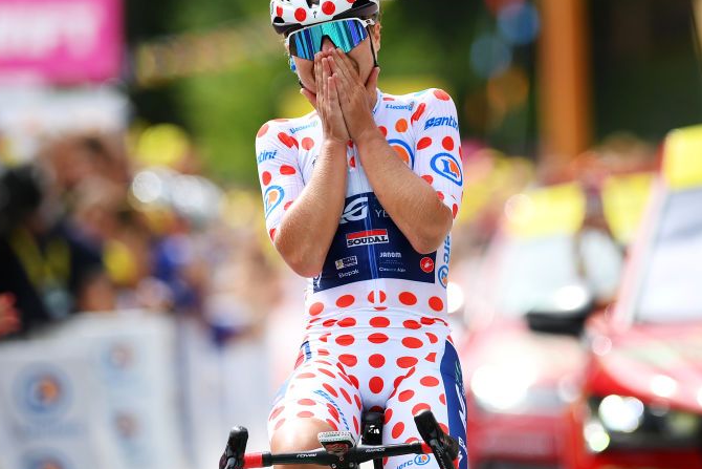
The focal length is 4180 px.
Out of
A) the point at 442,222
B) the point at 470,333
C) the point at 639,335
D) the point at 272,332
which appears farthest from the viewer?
the point at 272,332

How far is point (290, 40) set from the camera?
10.5m

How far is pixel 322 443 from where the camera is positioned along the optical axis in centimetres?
985

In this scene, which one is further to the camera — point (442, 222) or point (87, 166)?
point (87, 166)

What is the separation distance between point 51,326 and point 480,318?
541 cm

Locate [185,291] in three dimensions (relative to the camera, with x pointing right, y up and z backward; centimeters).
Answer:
(-116, -40, -2939)

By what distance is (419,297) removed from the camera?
35.2ft

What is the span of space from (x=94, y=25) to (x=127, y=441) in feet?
120

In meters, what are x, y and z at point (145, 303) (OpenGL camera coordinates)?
(-1.28, -0.43, -25.99)

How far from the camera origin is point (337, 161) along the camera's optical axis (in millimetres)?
10393

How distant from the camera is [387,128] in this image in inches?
427

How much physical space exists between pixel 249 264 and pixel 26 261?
1866cm

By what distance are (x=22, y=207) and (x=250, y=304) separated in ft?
55.1

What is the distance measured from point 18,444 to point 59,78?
38.5 metres

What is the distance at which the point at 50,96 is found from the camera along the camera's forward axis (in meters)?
48.8

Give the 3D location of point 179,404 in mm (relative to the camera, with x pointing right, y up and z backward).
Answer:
(-1041, -1032, -25419)

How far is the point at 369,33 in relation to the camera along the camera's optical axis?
34.6ft

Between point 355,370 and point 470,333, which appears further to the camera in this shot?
point 470,333

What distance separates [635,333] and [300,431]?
6109mm

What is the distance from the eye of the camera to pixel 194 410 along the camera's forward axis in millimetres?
26153

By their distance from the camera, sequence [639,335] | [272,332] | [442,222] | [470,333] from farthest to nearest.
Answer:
[272,332] > [470,333] > [639,335] > [442,222]

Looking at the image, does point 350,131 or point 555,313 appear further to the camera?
point 555,313

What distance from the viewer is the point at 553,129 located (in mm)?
58752
